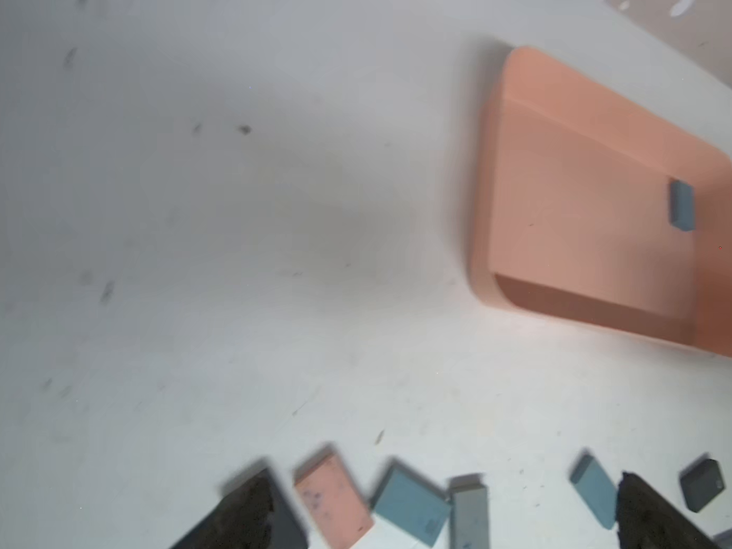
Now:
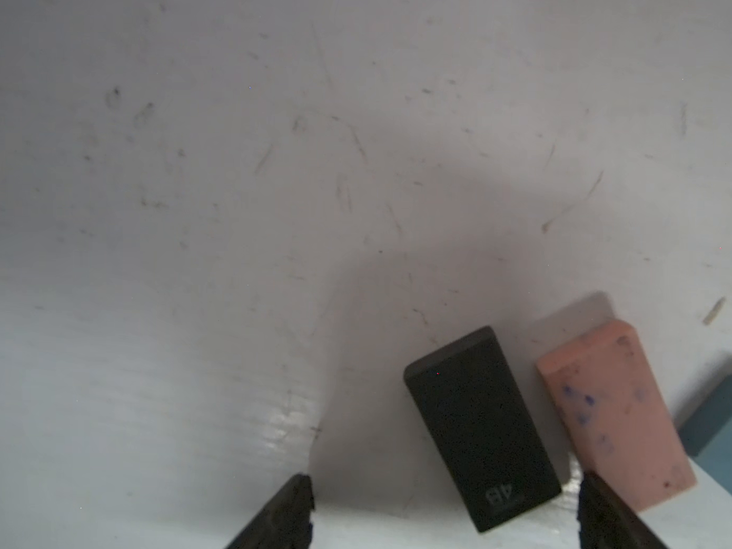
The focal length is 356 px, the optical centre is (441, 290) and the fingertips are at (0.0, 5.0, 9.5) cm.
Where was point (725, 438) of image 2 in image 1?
[385, 496]
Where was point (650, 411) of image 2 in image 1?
[346, 493]
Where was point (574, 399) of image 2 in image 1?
[310, 497]
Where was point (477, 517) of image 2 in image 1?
out of view
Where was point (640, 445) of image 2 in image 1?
[345, 511]
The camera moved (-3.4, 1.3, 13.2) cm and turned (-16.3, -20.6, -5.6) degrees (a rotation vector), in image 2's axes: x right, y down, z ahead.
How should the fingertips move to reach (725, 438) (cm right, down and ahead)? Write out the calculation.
In image 1: (385, 496)
Lens distortion: small
With the camera's turn undone = (385, 496) rotated by (16.3, 20.6, 5.6) degrees = (501, 377)
Parallax in x = 501 − 725 = -224 px
Pixels from centre = 501 − 441 = 60 px
Depth = (focal length × move right − pixels from centre × move ahead) / parallax = (356 × (-3.4) − 60 × 13.2) / (-224) = (-1210.4 − 792) / (-224) = -2002.4 / (-224) = 8.9 cm
Right of the camera ≈ 7.2 cm
Down from the camera ≈ 3.5 cm
Offset = (right, down, depth) − fingertips = (7.2, 3.5, 8.9) − (0.0, 5.0, 9.5) = (7.2, -1.5, -0.6) cm
Would closing now pinch that exact spot? no
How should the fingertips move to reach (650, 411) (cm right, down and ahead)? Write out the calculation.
In image 1: (346, 493)
Lens distortion: small
With the camera's turn undone = (346, 493) rotated by (16.3, 20.6, 5.6) degrees = (468, 367)
Parallax in x = 468 − 650 = -182 px
Pixels from centre = 468 − 441 = 27 px
Depth = (focal length × move right − pixels from centre × move ahead) / parallax = (356 × (-3.4) − 27 × 13.2) / (-182) = (-1210.4 − 356.4) / (-182) = -1566.8 / (-182) = 8.6 cm
Right of the camera = (x − centre x) × depth / focal length = (650 − 441) × 8.6 / 356 = 5.0 cm
Down from the camera = (y − centre y) × depth / focal length = (411 − 290) × 8.6 / 356 = 2.9 cm
Offset = (right, down, depth) − fingertips = (5.0, 2.9, 8.6) − (0.0, 5.0, 9.5) = (5.0, -2.1, -0.9) cm
Would closing now pinch that exact spot? no
